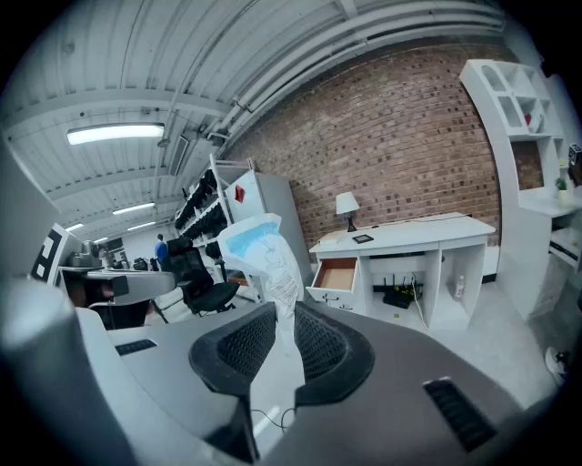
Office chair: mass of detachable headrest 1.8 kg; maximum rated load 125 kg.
(1) Tell me: the spot at pixel (199, 291) or the spot at pixel (200, 126), which is nearer the camera?
Solution: the spot at pixel (199, 291)
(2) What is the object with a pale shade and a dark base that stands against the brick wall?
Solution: It is a table lamp.
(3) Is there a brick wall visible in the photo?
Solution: Yes, there is.
(4) Estimate depth: the open white desk drawer located at (336, 273).
Solution: 103cm
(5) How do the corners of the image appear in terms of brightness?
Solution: The corners are dark, fading to black around the rounded view.
(6) Which sits closer to the camera, the spot at pixel (175, 241) or the spot at pixel (341, 265), in this frame?
Solution: the spot at pixel (341, 265)
(7) Which is further into the scene, the spot at pixel (254, 298) or the spot at pixel (361, 307)?
Solution: the spot at pixel (254, 298)
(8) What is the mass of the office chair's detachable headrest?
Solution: 1.8 kg
